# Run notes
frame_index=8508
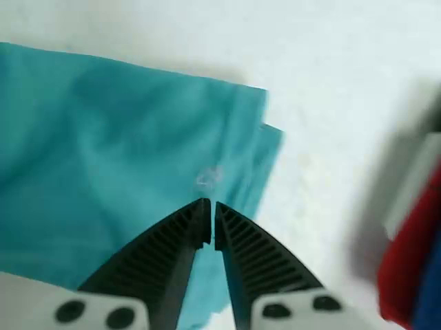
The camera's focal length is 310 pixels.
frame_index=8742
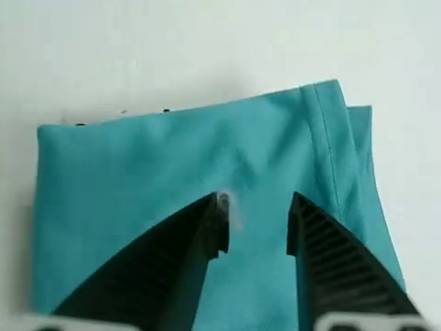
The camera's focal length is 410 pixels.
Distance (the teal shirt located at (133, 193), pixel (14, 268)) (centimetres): 11
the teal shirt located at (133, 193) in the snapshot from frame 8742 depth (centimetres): 20
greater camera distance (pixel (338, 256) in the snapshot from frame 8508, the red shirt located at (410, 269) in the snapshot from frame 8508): pixel (338, 256) in the snapshot from frame 8508
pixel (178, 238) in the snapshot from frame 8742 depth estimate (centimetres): 11
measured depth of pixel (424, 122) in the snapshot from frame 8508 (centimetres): 21
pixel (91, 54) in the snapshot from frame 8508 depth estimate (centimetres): 20
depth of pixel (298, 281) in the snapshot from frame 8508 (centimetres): 9
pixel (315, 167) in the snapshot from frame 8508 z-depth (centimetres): 21
